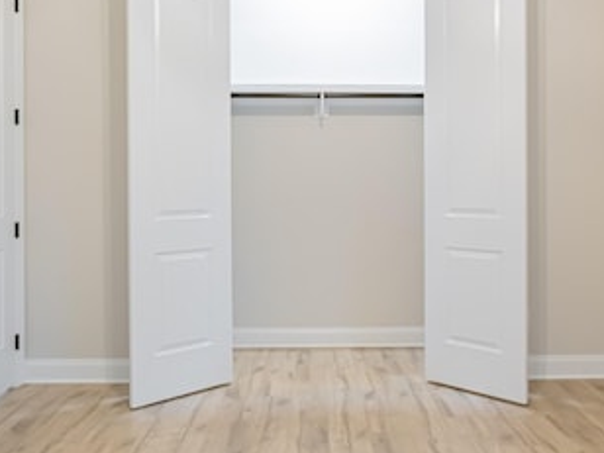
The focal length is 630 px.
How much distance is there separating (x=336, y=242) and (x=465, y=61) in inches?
61.3

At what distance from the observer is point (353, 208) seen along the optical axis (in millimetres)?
4347

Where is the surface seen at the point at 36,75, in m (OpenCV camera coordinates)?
(-1.52, -0.87, 3.66)

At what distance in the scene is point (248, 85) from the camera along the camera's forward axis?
14.0ft

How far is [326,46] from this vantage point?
4.37 meters

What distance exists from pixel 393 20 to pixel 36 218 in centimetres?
267

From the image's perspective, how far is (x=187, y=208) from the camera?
347cm

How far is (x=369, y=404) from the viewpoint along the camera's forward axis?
10.8 feet

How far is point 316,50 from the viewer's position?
14.3ft

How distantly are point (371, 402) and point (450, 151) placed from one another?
1.41m

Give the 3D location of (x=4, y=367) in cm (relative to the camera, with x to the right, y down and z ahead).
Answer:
(-160, 75, 357)

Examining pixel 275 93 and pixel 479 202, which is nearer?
pixel 479 202

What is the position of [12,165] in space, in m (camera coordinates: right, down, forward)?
(-1.59, -0.34, 3.55)

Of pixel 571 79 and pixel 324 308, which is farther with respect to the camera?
pixel 324 308

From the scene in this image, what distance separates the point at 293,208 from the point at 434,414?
1.74 m

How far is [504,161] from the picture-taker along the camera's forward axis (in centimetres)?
325

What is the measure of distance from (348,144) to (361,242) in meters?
0.68

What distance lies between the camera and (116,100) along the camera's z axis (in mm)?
3688

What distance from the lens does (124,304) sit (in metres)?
3.78

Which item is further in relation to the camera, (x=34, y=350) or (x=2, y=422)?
(x=34, y=350)

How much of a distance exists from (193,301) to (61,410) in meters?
0.83
